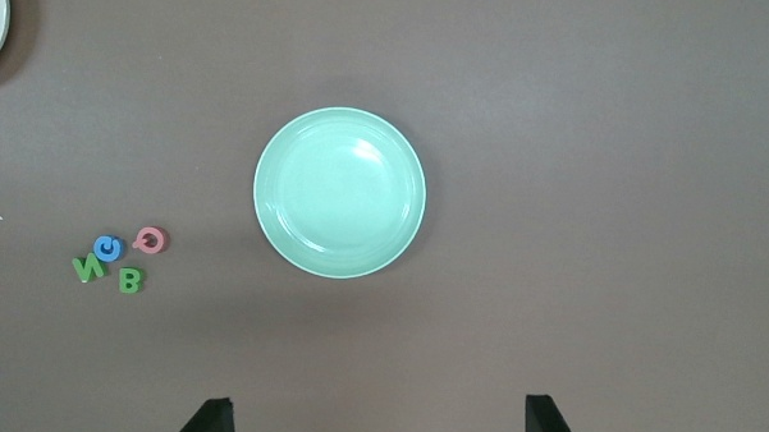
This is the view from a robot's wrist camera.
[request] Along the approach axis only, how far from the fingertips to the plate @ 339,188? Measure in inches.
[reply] 17.3 in
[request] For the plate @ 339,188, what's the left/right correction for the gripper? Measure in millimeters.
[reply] left 72 mm
